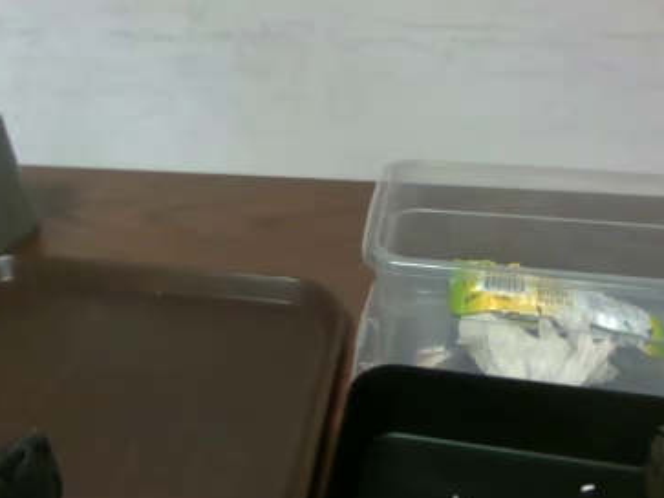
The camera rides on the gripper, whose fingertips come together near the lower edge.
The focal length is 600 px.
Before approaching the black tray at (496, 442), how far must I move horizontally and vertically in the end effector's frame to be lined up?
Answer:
right: 0.083 m, down: 0.144 m
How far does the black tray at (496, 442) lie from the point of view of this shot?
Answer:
0.314 m
